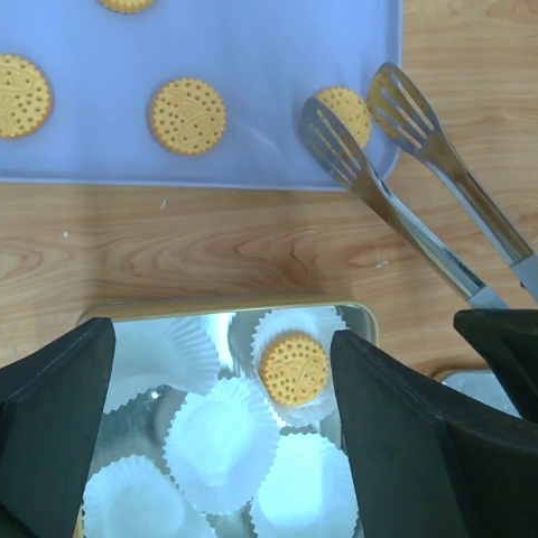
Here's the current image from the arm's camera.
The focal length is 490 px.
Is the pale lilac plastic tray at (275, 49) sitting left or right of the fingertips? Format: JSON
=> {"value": "right"}
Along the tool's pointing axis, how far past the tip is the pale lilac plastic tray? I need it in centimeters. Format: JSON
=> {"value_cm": 24.2}
